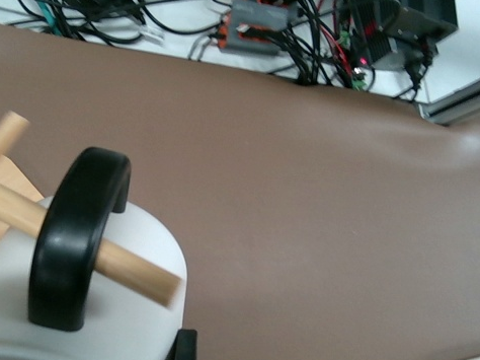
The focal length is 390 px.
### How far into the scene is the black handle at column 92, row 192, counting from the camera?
Its depth is about 11.1 centimetres.

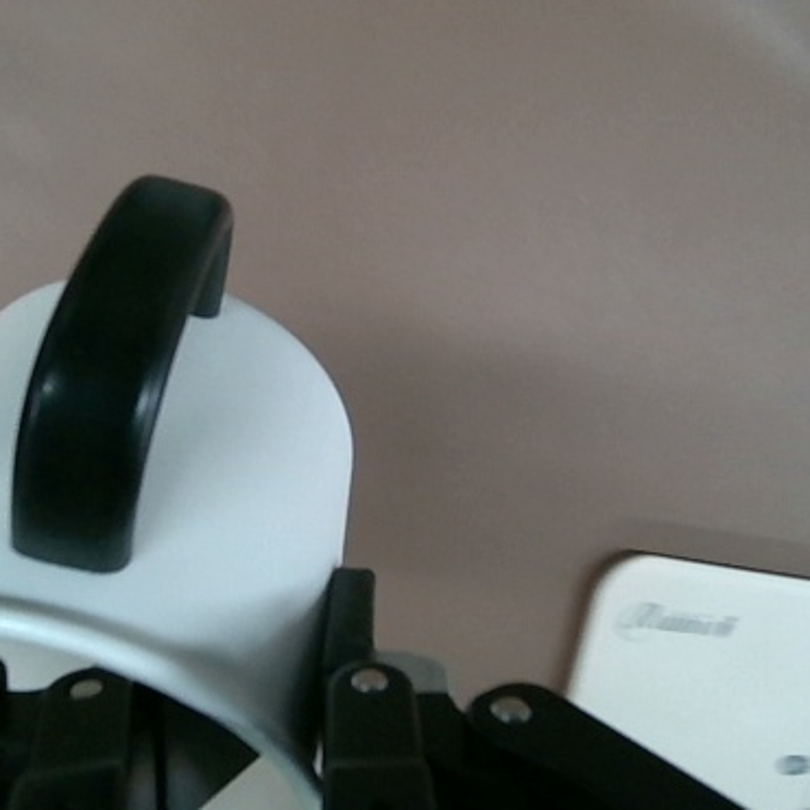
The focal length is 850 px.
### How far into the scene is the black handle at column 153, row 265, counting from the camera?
Its depth is about 11.5 centimetres.

